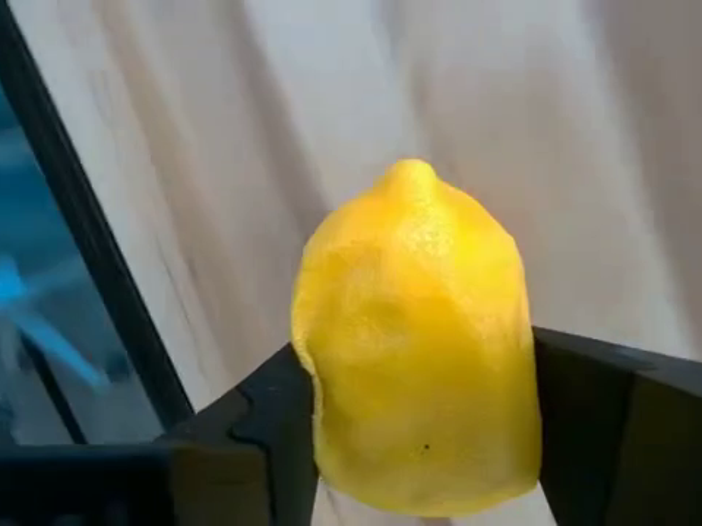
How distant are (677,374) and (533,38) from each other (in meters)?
0.09

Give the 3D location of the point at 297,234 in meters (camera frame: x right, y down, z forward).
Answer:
(-0.018, -0.009, 0.159)

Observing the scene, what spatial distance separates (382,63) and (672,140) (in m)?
0.08

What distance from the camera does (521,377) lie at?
3.18 inches

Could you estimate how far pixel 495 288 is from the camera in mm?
82

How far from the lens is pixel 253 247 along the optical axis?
0.17 m

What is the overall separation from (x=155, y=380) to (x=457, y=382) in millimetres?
162

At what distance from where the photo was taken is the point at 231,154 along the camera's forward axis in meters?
0.16

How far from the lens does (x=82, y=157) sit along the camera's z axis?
0.18 meters

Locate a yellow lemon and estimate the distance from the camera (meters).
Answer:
(413, 336), 0.079 meters

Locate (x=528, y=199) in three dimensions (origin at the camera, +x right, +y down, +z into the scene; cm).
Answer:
(5.0, -1.8, 13.0)

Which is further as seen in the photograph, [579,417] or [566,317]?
[566,317]

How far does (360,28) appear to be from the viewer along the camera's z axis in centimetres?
13.5

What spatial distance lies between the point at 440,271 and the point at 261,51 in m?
0.10

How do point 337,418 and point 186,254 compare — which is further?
point 186,254

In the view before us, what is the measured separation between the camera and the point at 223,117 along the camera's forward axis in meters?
0.16

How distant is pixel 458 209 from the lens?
8.8 centimetres

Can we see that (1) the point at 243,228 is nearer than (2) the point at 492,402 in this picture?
No
